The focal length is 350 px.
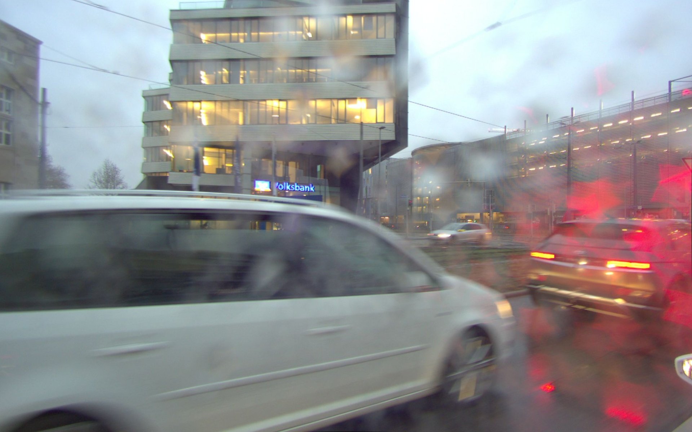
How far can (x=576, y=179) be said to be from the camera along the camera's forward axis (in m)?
73.4

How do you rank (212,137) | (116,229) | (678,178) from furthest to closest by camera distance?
(212,137) > (678,178) > (116,229)

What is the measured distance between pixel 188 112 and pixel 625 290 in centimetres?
553

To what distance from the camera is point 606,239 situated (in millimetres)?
5066

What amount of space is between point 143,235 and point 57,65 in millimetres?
897

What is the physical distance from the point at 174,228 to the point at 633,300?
553cm

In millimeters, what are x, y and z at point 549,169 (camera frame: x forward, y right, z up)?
(78175, 44305, 10357)

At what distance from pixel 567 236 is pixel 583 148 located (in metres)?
81.9

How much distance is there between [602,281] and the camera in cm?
497

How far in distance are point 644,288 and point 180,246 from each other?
18.0 feet

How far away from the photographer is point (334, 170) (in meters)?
41.8

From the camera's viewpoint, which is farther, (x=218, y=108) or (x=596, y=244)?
(x=596, y=244)

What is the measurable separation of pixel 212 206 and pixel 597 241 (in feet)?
17.5

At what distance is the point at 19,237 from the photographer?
1.66 meters

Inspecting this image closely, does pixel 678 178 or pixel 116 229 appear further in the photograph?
pixel 678 178

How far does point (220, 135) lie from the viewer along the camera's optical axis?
3239cm

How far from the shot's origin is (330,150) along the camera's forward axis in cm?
3736

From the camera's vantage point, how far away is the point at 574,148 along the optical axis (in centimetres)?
7359

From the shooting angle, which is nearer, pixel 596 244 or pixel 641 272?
pixel 641 272

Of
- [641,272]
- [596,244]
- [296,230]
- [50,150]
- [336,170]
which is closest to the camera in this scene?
[50,150]

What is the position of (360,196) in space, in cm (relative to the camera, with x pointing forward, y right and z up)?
(2811, 93, 173)

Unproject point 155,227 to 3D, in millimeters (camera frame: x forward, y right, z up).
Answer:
(1930, -1048, -46)

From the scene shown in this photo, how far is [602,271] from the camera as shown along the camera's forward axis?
195 inches
